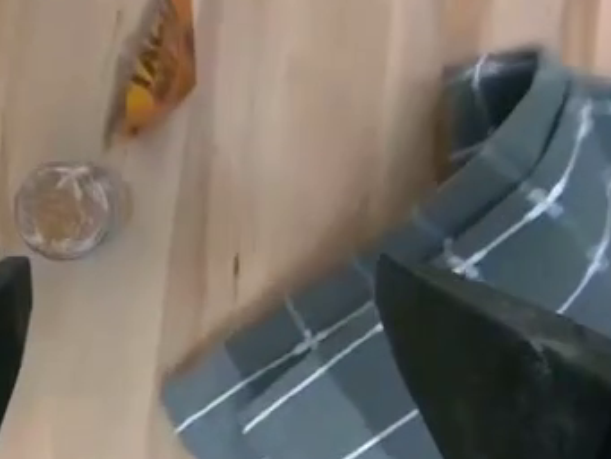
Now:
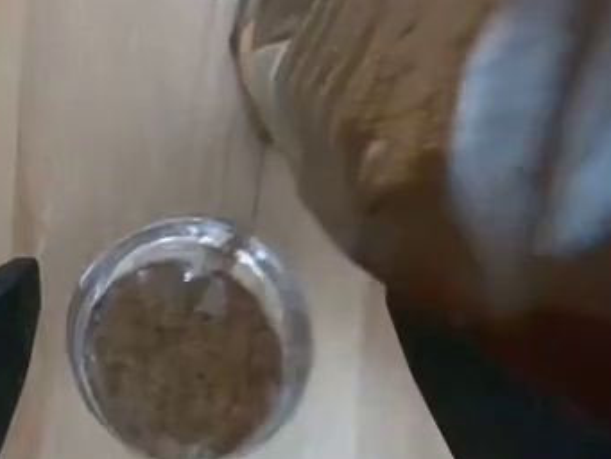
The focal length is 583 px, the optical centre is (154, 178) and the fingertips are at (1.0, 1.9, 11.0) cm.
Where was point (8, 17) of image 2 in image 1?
[2, 60]
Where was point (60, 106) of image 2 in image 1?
[26, 113]
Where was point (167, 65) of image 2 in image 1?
[84, 92]
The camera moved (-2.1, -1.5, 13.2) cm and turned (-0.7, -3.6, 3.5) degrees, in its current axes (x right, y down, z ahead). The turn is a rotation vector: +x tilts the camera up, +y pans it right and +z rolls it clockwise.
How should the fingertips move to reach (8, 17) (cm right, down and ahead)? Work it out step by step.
Same point in image 1: (2, 60)
Lens distortion: small
Without the rotation = (2, 60) rotated by (0.7, 3.6, -3.5) degrees = (33, 63)
Disparity in y = 63 - 17 = 46 px
Pixels from centre = 63 - 178 = -115 px
Depth = (focal length * move down - pixels from centre * move ahead) / disparity = (583 * (-1.5) - (-115) * 13.2) / 46 = (-874.5 - (-1518)) / 46 = 643.5 / 46 = 14.0 cm
Right of the camera = (x - centre x) * depth / focal length = (8 - 154) * 14.0 / 583 = -3.5 cm
Down from the camera = (y - centre y) * depth / focal length = (17 - 178) * 14.0 / 583 = -3.9 cm
From the fingertips = (right, down, depth) - fingertips = (-3.5, -3.9, 14.0) - (1.0, 1.9, 11.0) = (-4.5, -5.8, 3.0) cm
Would closing now pinch that exact spot? no
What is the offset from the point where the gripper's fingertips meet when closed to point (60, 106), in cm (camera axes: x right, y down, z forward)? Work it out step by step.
Same point in image 1: (26, 113)
Lens distortion: small
Without the rotation = (26, 113) rotated by (0.7, 3.6, -3.5) degrees = (60, 113)
Disparity in y = 113 - 106 = 7 px, too small to triangulate
Estimated depth: about 14.6 cm
Right of the camera = (x - centre x) * depth / focal length = (60 - 154) * 14.6 / 583 = -2.4 cm
Down from the camera = (y - centre y) * depth / focal length = (106 - 178) * 14.6 / 583 = -1.8 cm
From the fingertips = (right, down, depth) - fingertips = (-2.4, -1.8, 14.6) - (1.0, 1.9, 11.0) = (-3.4, -3.7, 3.6) cm
Would closing now pinch that exact spot? no
